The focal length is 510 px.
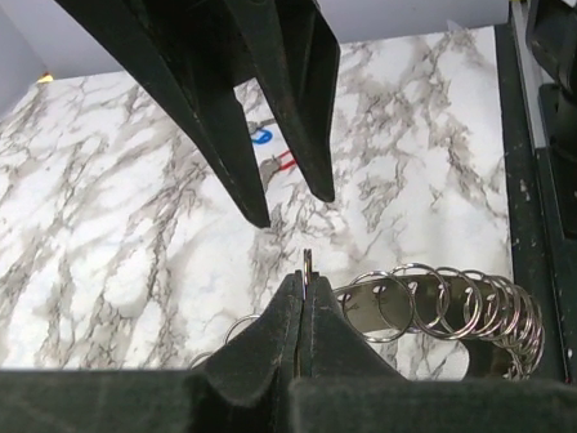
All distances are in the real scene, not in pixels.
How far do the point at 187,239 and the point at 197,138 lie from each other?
11.88 inches

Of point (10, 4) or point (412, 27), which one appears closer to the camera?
point (412, 27)

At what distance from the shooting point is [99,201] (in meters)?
0.57

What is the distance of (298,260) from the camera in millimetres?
433

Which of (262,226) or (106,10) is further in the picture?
(262,226)

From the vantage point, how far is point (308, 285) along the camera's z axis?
0.445 ft

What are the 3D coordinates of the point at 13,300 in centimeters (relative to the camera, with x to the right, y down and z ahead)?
(-26.1, 8.1, 49.8)

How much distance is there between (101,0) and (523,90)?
0.45 meters

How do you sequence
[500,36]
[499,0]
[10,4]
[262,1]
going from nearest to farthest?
[262,1] < [500,36] < [499,0] < [10,4]

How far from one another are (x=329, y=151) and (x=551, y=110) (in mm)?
357

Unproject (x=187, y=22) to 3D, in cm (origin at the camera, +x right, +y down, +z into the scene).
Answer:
(-4.1, -7.9, 21.0)

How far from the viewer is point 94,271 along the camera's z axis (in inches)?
19.49

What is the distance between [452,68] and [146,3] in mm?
454

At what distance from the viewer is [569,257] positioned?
36.1cm

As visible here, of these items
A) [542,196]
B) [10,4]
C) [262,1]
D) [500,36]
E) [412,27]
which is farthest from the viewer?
[10,4]

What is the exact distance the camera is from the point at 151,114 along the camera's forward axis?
0.68m

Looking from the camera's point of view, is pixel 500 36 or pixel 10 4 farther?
pixel 10 4

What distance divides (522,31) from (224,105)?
502 mm

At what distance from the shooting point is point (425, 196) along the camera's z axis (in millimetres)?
442

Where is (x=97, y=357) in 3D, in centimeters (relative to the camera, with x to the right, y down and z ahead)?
(-15.6, 11.5, 42.2)

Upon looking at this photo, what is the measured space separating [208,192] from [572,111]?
346 mm

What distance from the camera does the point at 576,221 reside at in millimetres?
373

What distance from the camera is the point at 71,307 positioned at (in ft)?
1.54
